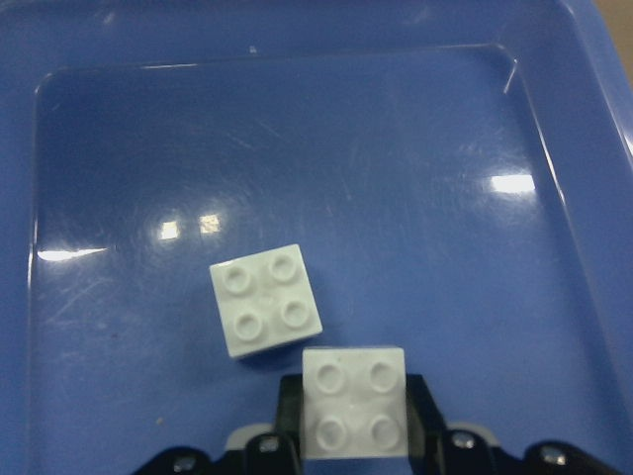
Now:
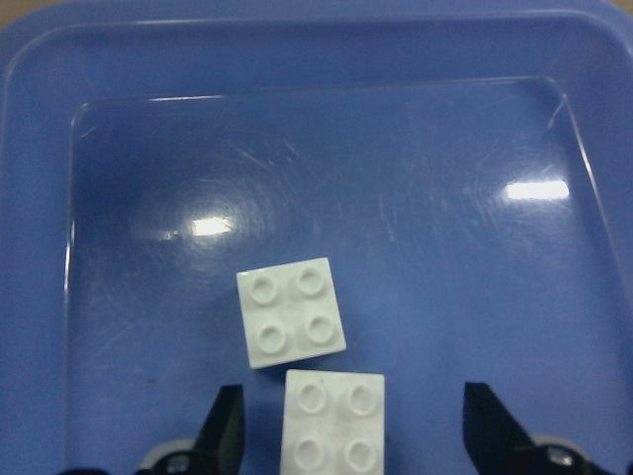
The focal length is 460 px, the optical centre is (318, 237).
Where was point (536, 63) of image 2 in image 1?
[488, 31]
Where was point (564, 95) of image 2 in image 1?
[515, 60]
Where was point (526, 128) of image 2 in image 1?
[479, 92]
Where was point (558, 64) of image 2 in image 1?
[508, 31]
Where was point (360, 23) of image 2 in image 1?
out of view
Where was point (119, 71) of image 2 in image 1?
[80, 42]
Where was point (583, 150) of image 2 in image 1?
[533, 113]
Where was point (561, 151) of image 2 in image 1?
[513, 114]
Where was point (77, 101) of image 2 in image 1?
[41, 72]
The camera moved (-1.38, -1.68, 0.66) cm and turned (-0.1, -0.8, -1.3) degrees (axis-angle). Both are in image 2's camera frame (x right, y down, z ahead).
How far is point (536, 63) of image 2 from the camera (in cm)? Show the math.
Match in image 1: (488, 31)
Lens distortion: small
Corrected for the turn = (488, 31) rotated by (0.1, 0.8, 1.3) degrees = (500, 33)
Disparity in x = 500 - 536 = -36 px
Pixels from centre = 500 - 318 = 182 px
Depth = (focal length * move right - pixels from centre * move ahead) / disparity = (460 * (-1.38) - 182 * 0.66) / (-36) = (-634.8 - 120.12) / (-36) = -754.92 / (-36) = 21.0 cm
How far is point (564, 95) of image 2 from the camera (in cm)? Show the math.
Match in image 1: (515, 60)
Lens distortion: small
Corrected for the turn = (515, 60) rotated by (0.1, 0.8, 1.3) degrees = (527, 63)
Disparity in x = 527 - 564 = -37 px
Pixels from centre = 527 - 318 = 209 px
Depth = (focal length * move right - pixels from centre * move ahead) / disparity = (460 * (-1.38) - 209 * 0.66) / (-37) = (-634.8 - 137.94) / (-37) = -772.74 / (-37) = 20.9 cm
